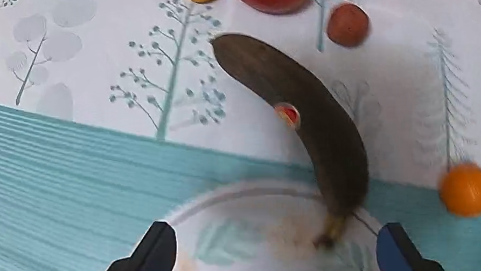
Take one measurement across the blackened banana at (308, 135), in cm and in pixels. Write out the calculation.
True span ≈ 12.6 cm
Edge pixels: (257, 39), (352, 217)
Apparent span = √((352 − 257)² + (217 − 39)²) = 202 px
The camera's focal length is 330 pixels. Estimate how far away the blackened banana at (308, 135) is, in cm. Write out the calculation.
Depth = focal length × true span / apparent span = 330 × 12.6 / 202 = 20.6 cm
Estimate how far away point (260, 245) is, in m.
0.199
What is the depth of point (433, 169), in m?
0.226
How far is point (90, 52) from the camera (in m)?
0.219
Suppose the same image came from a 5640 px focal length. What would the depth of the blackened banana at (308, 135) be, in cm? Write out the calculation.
Depth = focal length × true span / apparent span = 5640 × 12.6 / 202 = 351.8 cm
